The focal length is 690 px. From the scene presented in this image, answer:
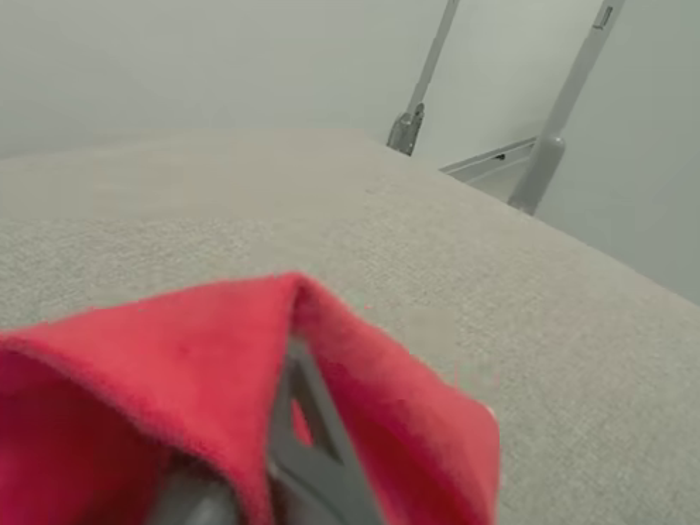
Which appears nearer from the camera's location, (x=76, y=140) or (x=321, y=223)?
(x=321, y=223)

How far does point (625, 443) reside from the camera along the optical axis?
0.310 meters

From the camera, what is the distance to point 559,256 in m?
0.481

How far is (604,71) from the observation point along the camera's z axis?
104.6cm

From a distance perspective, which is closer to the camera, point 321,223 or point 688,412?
point 688,412

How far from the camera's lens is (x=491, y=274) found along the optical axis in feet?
1.356

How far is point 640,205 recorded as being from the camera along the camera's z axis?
105.3 cm

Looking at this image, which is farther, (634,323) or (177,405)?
(634,323)

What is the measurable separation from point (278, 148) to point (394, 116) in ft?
2.379

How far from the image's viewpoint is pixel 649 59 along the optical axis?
100.4 cm

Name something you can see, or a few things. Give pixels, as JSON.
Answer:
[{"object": "garment", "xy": [6, 500]}]

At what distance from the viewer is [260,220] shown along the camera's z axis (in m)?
0.386

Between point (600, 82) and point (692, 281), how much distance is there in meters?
0.311

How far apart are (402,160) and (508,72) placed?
0.838 m

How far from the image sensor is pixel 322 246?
1.243 ft

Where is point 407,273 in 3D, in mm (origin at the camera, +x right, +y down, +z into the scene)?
(30, 6, 381)

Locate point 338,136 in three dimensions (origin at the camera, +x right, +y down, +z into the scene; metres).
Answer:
(-0.011, -0.103, 0.579)

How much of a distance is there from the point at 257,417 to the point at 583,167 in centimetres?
108.5
